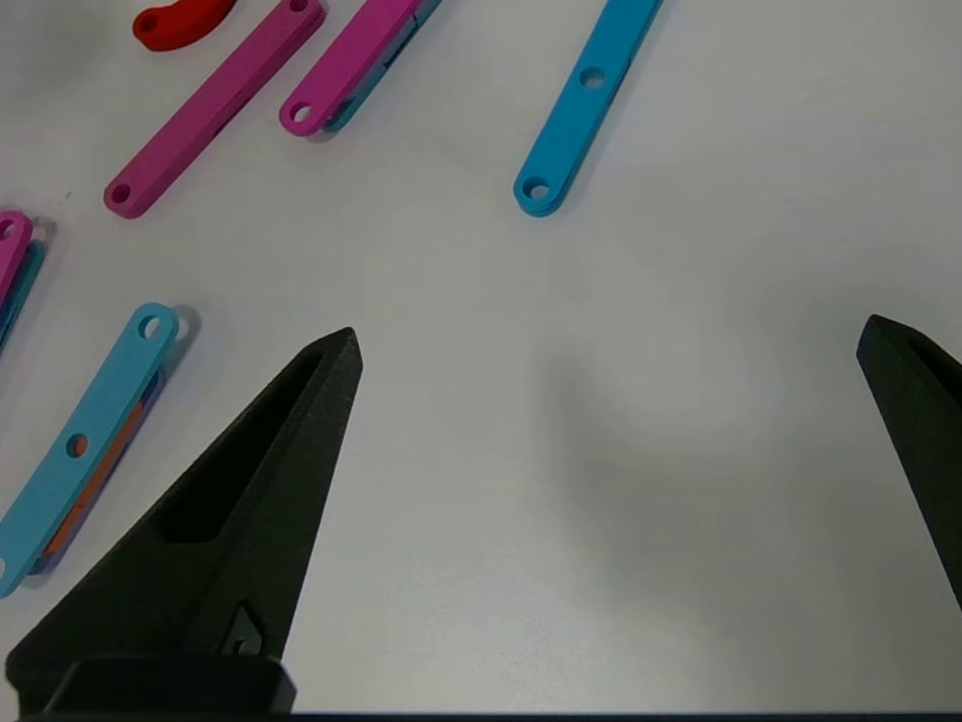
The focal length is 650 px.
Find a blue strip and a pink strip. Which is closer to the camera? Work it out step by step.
Blue strip: at (588, 93), depth: about 24.7 cm
Pink strip: at (241, 68), depth: about 27.8 cm
Depths: 24.7 < 27.8
Closer: blue strip
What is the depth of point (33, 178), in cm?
29.2
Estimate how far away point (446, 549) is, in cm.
21.6
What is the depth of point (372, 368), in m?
0.239
